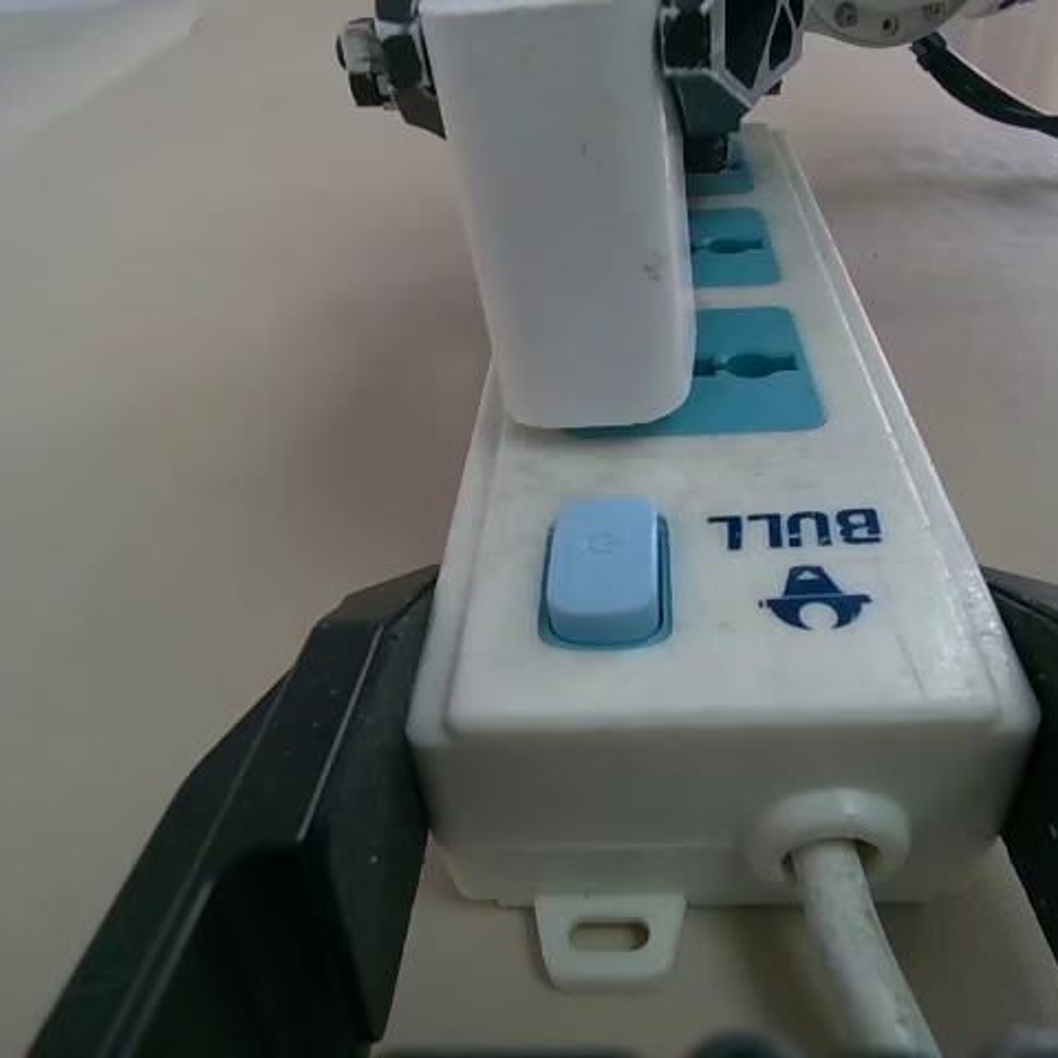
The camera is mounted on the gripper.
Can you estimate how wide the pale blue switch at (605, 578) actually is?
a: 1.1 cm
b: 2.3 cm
a
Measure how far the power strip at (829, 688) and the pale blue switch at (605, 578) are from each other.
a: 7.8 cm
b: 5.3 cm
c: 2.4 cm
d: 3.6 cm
c
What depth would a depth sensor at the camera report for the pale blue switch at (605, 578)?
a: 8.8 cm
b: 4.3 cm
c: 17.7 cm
a
